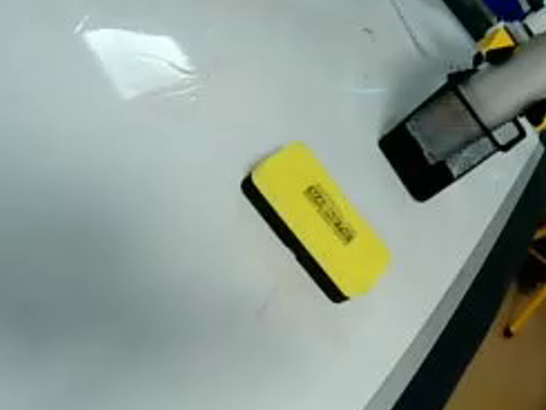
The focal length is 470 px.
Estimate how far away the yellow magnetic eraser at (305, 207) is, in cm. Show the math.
Real size ≈ 11.0 cm
Opposite edges: (267, 159), (370, 288)
Size in pixels = √((370 − 267)² + (288 − 159)²) = 165 px
Distance = focal length × real size / size in pixels = 470 × 11.0 / 165 = 31.3 cm
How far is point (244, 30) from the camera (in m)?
0.377
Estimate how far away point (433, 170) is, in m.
0.410
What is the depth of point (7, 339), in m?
0.189
